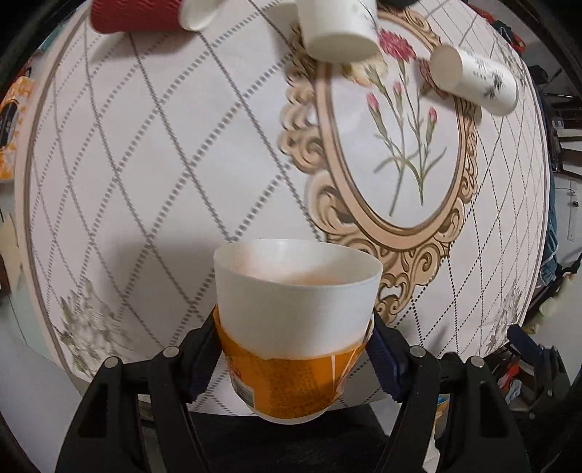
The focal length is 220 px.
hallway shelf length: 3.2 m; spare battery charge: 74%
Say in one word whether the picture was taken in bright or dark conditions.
Bright

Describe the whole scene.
A black gripper holds a white and orange cup over a rounded, light-coloured surface decorated with a lattice pattern and printed flowers. A few more cups sit near the far edge, including one lying on its side. Assorted clutter is visible around the edges of the surface.

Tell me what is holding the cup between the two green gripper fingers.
The gripper fingers are black, not green.

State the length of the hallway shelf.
3.2 m

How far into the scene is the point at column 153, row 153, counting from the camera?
about 13.6 centimetres

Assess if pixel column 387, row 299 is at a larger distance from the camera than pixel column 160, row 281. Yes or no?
yes

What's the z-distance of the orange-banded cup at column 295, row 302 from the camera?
about 6.8 centimetres

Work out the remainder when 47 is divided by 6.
The remainder is 5.

